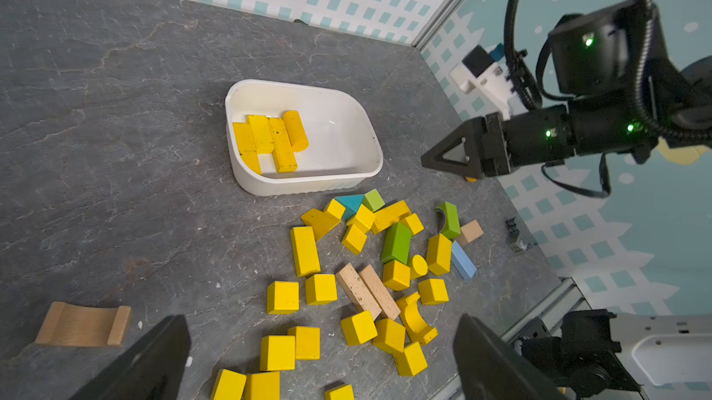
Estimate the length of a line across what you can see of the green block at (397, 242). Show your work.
Actual span ≈ 6.1 cm
Opposite edges: (394, 260), (401, 223)
Apparent span = √((401 − 394)² + (260 − 223)²) = 38 px
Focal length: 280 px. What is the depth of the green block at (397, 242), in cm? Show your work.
Distance = focal length × actual span / apparent span = 280 × 6.1 / 38 = 44.9 cm
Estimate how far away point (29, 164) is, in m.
0.30
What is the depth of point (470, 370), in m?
0.09
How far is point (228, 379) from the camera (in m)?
0.27
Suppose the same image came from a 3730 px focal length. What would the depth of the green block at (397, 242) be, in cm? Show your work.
Distance = focal length × actual span / apparent span = 3730 × 6.1 / 38 = 598.8 cm
